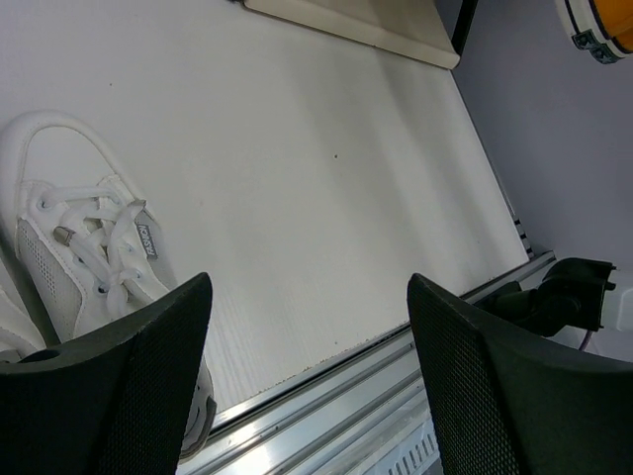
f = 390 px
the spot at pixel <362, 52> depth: 0.567m
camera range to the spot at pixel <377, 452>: 0.355m
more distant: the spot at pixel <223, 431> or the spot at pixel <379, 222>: The spot at pixel <379, 222>
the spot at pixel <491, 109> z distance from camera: 0.790m
